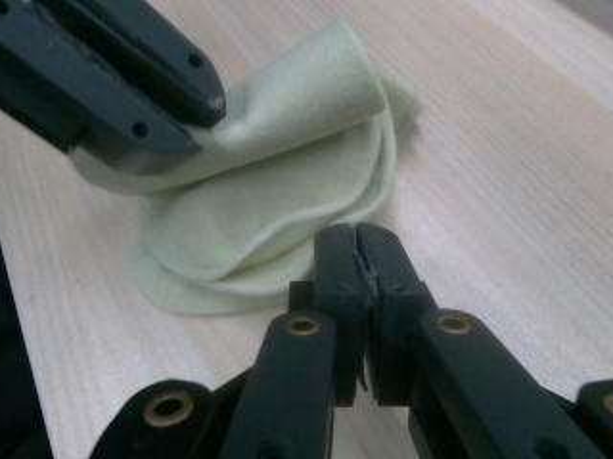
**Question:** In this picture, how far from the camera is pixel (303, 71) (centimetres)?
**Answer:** Pixel (303, 71) sits about 9.4 cm away.

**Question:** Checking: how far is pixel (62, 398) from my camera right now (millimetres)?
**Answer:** 121 mm from the camera.

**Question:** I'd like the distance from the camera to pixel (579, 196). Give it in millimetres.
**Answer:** About 119 mm.

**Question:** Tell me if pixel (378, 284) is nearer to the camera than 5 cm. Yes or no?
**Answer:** no

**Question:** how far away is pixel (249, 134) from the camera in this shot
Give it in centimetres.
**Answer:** 9.7 cm, roughly.

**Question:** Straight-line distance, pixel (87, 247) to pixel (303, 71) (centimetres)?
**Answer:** My estimate is 9.7 cm.

